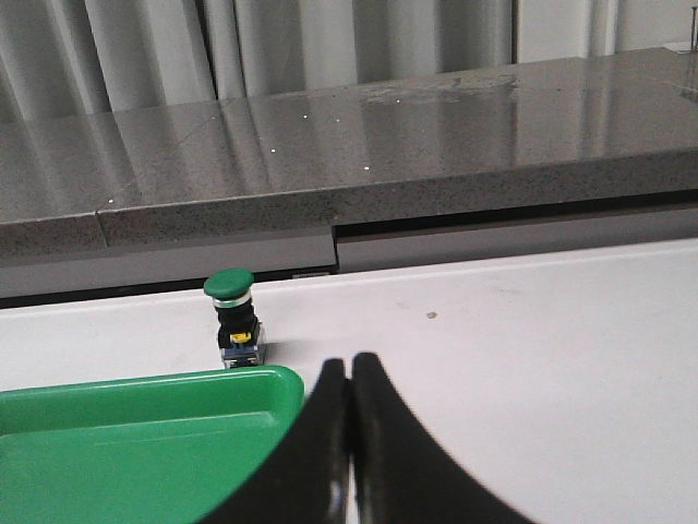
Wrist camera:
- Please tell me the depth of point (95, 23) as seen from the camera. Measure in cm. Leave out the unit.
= 100.0
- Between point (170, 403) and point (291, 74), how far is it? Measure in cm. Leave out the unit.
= 82.2
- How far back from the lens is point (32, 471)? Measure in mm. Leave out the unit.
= 360
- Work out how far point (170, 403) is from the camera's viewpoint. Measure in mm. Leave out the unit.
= 387
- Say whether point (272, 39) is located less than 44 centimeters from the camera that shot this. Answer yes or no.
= no
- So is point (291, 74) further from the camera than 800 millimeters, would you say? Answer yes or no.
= yes
